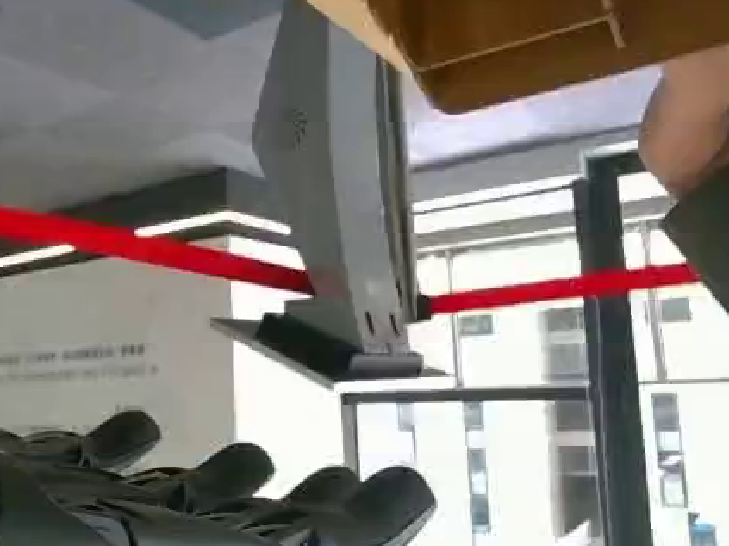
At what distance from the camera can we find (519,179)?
3.617 metres

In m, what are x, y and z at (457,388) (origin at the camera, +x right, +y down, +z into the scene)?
(0.473, 0.616, 4.081)

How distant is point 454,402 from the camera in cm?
412.0

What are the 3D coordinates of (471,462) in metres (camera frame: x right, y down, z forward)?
(0.542, 1.000, 4.040)

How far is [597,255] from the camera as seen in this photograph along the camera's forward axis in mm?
3556

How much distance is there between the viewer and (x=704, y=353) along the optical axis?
3.775 m

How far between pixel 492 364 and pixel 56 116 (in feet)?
8.261

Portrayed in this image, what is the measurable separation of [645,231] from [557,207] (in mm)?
437

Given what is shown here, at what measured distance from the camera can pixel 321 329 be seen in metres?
1.455

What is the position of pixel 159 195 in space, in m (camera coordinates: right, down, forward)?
(-1.029, -0.389, 3.633)

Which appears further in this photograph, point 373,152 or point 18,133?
point 18,133

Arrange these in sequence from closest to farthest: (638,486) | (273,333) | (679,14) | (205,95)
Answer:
(679,14)
(273,333)
(205,95)
(638,486)

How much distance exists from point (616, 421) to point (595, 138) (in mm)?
1241

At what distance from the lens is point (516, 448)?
394.5cm

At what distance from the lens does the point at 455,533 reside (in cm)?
402.9

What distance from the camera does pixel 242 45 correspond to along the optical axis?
7.525 ft

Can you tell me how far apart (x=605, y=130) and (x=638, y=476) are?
149.9cm

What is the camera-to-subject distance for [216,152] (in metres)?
3.220

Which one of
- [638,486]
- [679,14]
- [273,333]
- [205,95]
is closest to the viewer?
[679,14]

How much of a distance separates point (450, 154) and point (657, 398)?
4.915 feet

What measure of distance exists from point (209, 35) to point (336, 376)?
1.332 m

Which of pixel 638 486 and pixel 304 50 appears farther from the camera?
pixel 638 486
